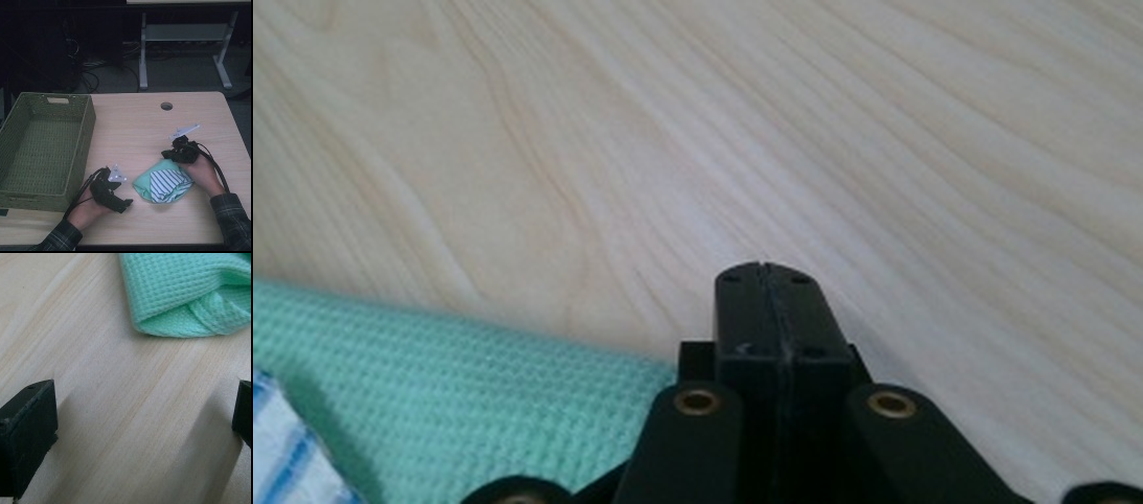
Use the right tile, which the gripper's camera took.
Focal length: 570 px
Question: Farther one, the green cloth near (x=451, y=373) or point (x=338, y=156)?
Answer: Point (x=338, y=156).

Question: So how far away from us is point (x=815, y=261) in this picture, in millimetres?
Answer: Around 131 mm.

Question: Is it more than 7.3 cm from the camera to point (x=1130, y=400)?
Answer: Yes.

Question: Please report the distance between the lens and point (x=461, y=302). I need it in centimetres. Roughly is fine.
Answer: Around 13 cm.

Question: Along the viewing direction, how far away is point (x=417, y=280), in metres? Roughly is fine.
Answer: Around 0.14 m.

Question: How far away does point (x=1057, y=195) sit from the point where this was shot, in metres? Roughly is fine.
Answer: Around 0.13 m.

